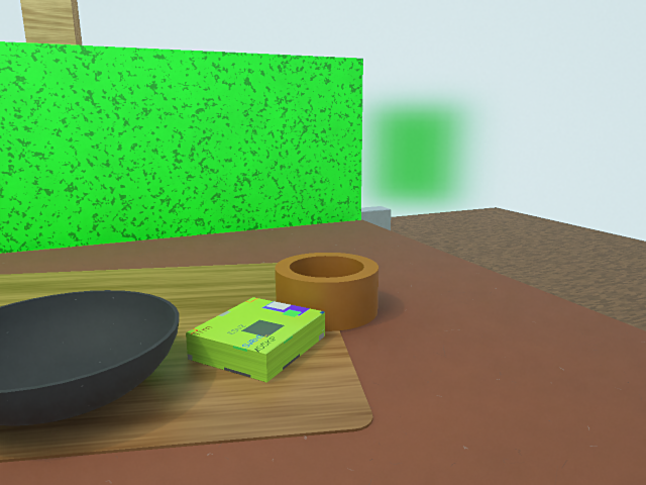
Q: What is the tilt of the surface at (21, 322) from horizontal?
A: 63 deg
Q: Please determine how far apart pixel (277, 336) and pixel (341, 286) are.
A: 8.8 centimetres
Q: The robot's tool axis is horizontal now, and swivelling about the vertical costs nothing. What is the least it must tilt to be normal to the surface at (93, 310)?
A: 27 deg
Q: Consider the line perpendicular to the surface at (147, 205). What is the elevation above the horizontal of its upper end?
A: 0 deg
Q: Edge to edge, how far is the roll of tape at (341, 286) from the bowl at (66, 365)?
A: 11.1 centimetres
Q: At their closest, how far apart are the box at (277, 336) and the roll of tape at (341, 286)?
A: 0.5 centimetres
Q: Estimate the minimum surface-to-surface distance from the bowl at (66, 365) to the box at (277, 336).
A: 1.3 centimetres
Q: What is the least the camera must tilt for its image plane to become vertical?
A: 14 deg
